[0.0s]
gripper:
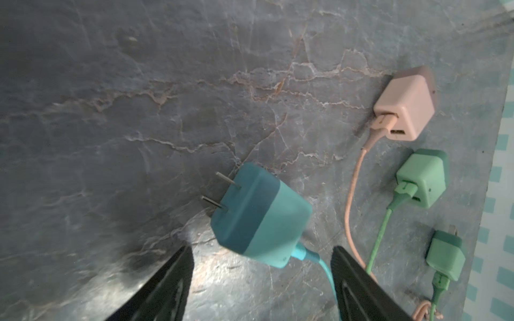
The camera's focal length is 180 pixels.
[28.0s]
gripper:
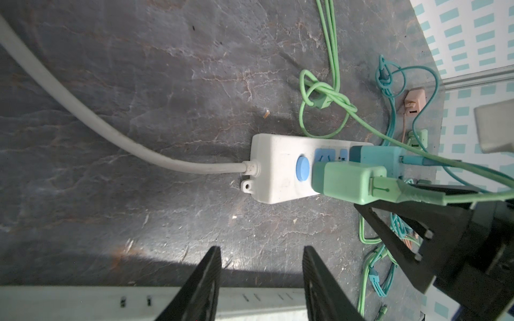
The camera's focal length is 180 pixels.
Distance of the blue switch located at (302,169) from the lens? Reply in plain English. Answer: It's roughly 15.2 cm from the lens.
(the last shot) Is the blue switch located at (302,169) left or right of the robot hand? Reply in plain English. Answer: From what I can see, right.
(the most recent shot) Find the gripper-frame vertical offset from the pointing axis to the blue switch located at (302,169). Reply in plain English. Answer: 1.0 cm up in the tool frame.
